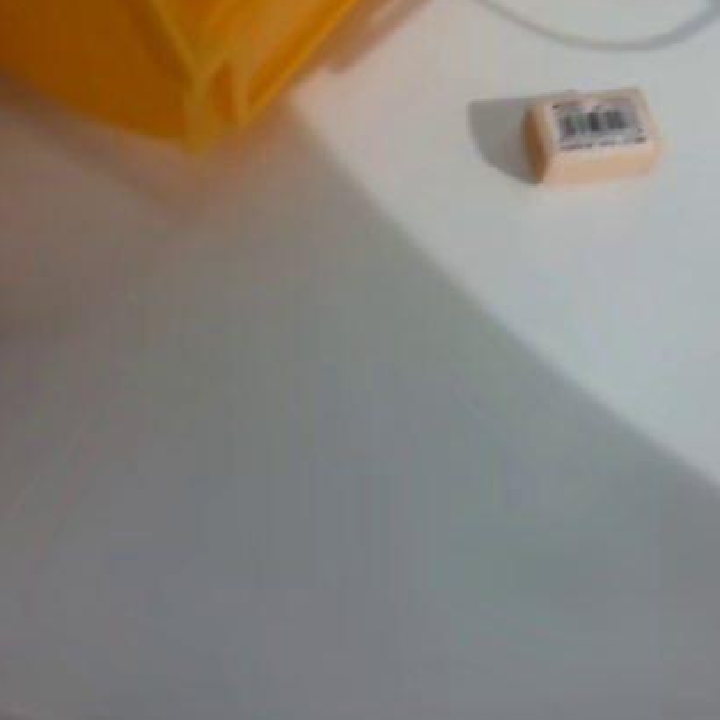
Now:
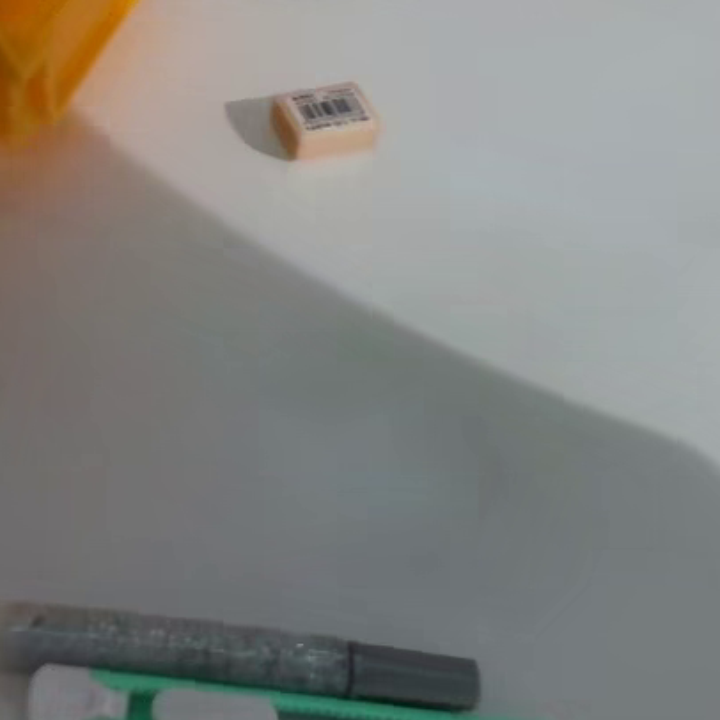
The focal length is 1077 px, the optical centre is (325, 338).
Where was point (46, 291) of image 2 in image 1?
[212, 324]
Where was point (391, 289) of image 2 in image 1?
[636, 372]
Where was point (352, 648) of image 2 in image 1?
out of view
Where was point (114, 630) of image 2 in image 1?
out of view
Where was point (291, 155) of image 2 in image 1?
[537, 177]
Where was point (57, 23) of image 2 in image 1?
[255, 11]
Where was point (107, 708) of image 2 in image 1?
out of view
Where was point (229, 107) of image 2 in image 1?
[474, 107]
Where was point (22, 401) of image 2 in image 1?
[158, 459]
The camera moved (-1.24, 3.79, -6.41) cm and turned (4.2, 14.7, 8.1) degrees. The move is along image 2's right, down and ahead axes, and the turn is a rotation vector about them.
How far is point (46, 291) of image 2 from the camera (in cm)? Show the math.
In image 1: (212, 324)
Lens distortion: small
With the camera's turn undone = (212, 324) rotated by (-4.2, -14.7, -8.1) degrees = (-77, 442)
Disparity in y = 442 - 291 = 151 px
Pixels from centre = 442 - 338 = 104 px
Depth = (focal length · move down - pixels from centre · move ahead) / disparity = (1077 · 3.79 - 104 · (-6.41)) / 151 = (4081.83 - (-666.64)) / 151 = 4748.47 / 151 = 31.4 cm
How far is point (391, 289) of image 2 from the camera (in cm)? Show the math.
In image 1: (636, 372)
Lens distortion: small
With the camera's turn undone = (636, 372) rotated by (-4.2, -14.7, -8.1) degrees = (360, 425)
Disparity in y = 425 - 289 = 136 px
Pixels from centre = 425 - 338 = 87 px
Depth = (focal length · move down - pixels from centre · move ahead) / disparity = (1077 · 3.79 - 87 · (-6.41)) / 136 = (4081.83 - (-557.67)) / 136 = 4639.5 / 136 = 34.1 cm
